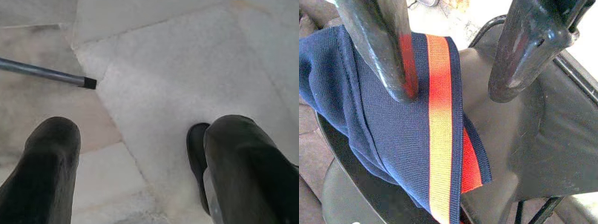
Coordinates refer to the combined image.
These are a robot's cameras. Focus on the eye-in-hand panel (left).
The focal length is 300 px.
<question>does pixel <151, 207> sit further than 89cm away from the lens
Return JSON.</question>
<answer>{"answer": false}</answer>
